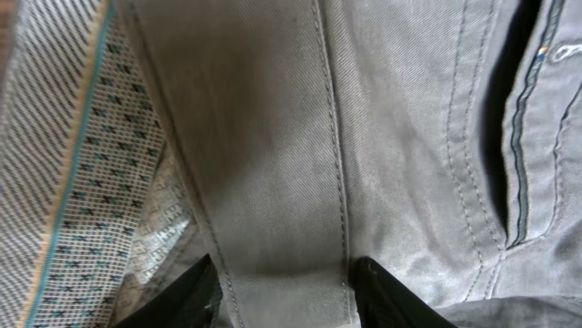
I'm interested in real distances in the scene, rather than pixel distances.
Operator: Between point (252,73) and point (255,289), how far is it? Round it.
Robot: 7 cm.
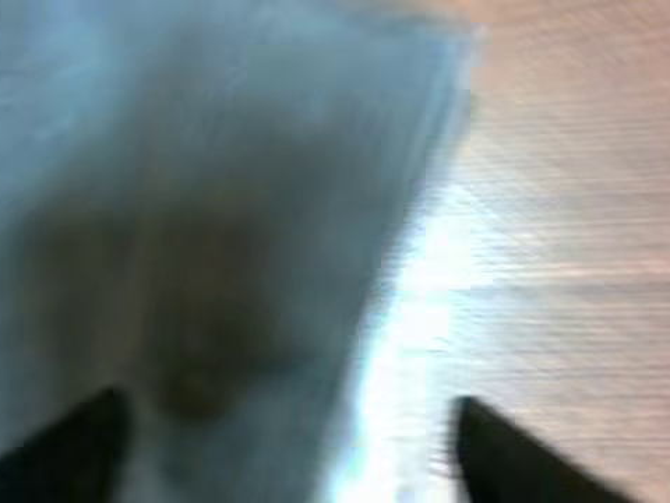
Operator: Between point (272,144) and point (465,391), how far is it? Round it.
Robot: 14 cm.
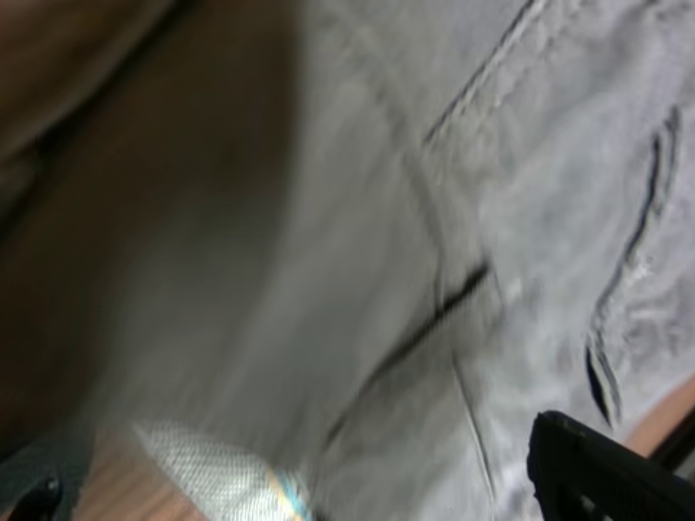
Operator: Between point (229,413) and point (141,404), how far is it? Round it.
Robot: 2 cm.
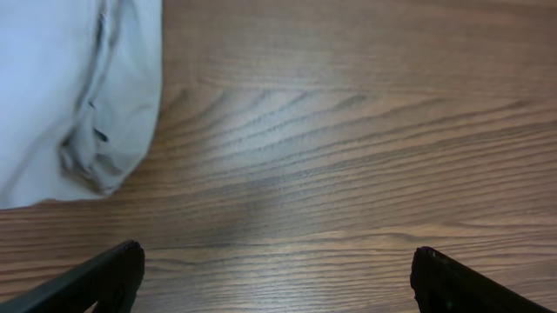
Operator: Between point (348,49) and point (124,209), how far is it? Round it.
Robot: 22 cm.
